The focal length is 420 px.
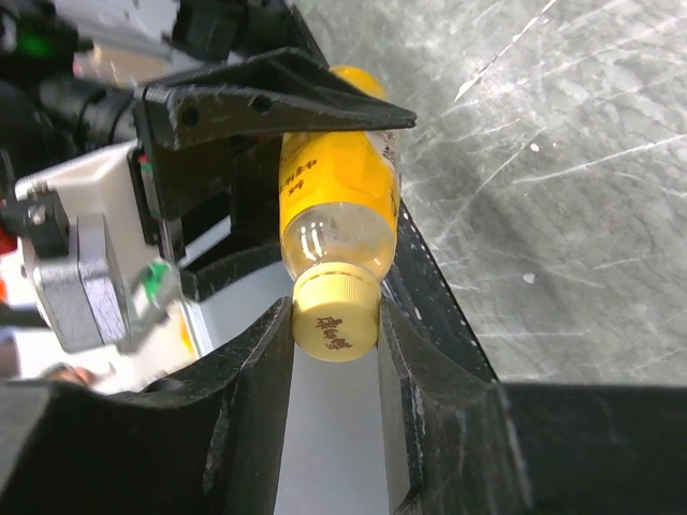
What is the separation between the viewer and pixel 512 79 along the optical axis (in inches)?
13.70

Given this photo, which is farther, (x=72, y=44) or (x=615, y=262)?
(x=615, y=262)

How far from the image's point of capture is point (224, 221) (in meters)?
0.228

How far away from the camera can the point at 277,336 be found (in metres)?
0.113

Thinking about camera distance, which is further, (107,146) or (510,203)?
(510,203)

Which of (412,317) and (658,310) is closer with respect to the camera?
(658,310)

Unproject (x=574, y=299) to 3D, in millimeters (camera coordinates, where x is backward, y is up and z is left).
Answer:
(-325, -35, -173)

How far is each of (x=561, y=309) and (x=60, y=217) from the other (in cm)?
33.2

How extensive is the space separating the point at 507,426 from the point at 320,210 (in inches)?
5.51

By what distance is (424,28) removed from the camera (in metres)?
0.405

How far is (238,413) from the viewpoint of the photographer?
0.078 metres

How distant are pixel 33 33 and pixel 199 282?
0.165 metres

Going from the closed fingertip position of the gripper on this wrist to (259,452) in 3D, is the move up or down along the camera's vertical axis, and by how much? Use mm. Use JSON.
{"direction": "down", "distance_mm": 26}

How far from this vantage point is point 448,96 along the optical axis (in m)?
0.391

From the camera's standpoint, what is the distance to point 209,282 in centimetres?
21.0

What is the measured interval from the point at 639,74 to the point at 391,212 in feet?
0.765

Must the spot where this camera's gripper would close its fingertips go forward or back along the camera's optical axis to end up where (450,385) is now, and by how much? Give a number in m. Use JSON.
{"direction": "back", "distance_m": 0.075}

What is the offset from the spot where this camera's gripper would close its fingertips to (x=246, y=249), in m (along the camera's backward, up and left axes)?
(-0.070, 0.022, 0.049)

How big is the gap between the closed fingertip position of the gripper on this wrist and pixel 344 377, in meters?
0.387

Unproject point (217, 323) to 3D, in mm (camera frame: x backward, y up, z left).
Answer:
(-746, -121, 237)

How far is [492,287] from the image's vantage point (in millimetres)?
374

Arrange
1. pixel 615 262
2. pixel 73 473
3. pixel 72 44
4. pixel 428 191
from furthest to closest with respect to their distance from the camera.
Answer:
pixel 428 191, pixel 615 262, pixel 72 44, pixel 73 473

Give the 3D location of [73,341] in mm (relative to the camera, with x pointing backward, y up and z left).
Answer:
(-154, -32, 103)

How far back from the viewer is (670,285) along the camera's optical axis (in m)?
0.282

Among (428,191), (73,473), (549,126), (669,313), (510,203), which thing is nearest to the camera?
(73,473)

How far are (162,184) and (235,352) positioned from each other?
0.364 ft

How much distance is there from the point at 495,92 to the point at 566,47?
2.39 inches
